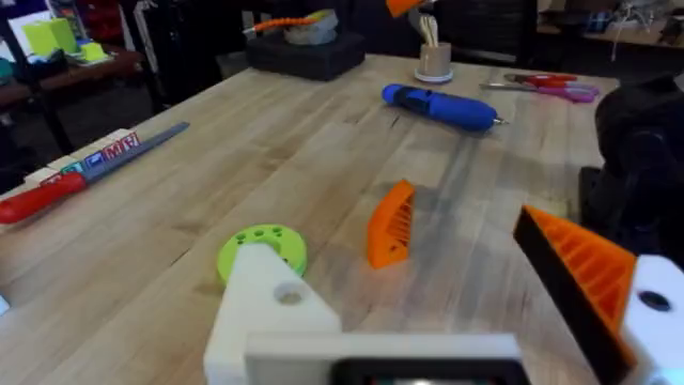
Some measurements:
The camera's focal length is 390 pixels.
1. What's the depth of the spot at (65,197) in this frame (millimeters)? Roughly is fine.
518 mm
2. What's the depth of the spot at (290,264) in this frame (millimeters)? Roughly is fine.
374 mm
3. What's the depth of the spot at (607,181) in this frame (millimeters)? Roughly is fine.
389 mm
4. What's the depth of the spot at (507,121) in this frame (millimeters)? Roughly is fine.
646 mm
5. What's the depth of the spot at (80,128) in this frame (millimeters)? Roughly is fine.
2800 mm
